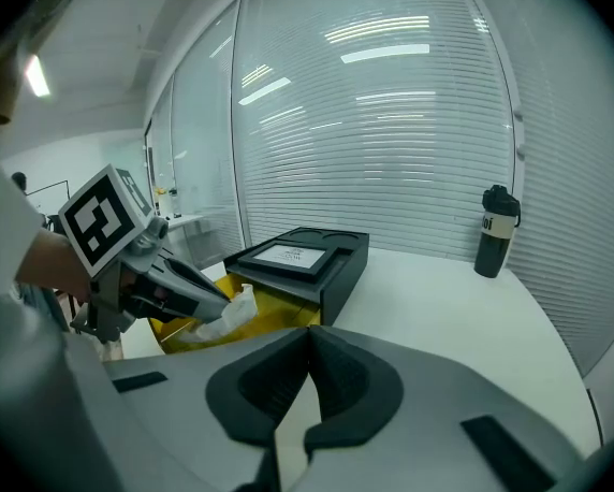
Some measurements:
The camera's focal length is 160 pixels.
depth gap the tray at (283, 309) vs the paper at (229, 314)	89 mm.
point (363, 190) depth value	469 mm.
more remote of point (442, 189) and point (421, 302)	Point (442, 189).
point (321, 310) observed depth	183 mm.
